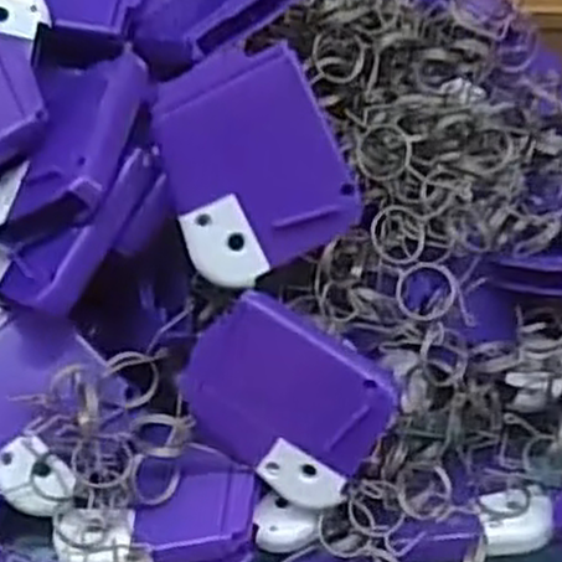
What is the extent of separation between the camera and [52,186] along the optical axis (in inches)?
10.94

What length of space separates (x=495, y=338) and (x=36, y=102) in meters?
0.164

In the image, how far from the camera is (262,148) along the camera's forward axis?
285 millimetres

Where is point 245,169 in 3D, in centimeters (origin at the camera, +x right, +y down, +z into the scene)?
(-1.0, -3.2, 28.5)

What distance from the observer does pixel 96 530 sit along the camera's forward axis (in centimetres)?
29.8

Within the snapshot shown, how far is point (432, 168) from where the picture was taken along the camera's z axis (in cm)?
32.7

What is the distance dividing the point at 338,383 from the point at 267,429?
2.9 centimetres

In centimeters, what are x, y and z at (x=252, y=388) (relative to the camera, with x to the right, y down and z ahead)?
(-0.9, 3.3, 29.2)

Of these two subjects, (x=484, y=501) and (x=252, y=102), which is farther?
(x=484, y=501)

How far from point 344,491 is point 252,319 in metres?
0.061

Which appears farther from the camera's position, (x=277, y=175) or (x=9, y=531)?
(x=9, y=531)

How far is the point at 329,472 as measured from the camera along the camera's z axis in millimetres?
294

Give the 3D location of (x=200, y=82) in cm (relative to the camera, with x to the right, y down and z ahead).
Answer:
(-2.3, -5.6, 27.9)

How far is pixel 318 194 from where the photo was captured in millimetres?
289

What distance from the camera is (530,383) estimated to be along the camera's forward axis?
12.50 inches

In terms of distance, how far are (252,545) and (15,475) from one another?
3.07 inches

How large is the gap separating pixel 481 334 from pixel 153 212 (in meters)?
0.115

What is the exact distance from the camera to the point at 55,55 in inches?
13.12

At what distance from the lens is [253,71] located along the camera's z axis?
28.1 centimetres

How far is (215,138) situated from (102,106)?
0.116ft

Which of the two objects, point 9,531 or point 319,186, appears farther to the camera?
point 9,531
